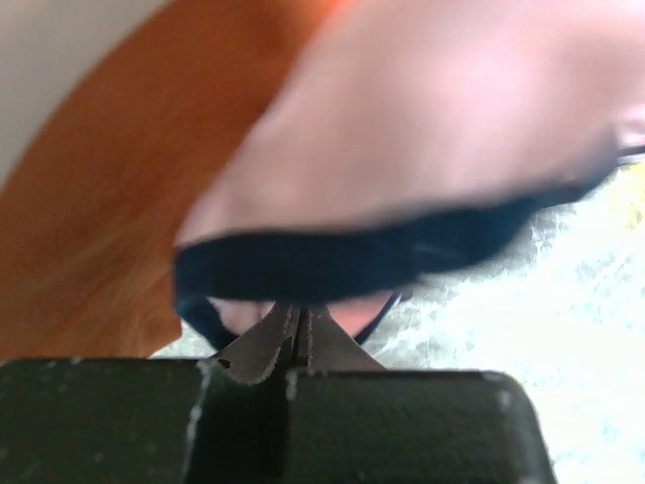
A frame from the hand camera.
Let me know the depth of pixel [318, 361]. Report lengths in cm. That's 7.8 centimetres.
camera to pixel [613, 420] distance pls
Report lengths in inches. It's roughly 13.5 inches from the lens.
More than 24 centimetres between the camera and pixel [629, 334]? Yes
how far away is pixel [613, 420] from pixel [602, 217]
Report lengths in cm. ~20.2 centimetres
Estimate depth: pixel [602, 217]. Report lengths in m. The camera is 0.416 metres from pixel [602, 217].
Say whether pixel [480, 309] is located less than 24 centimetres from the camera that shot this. No
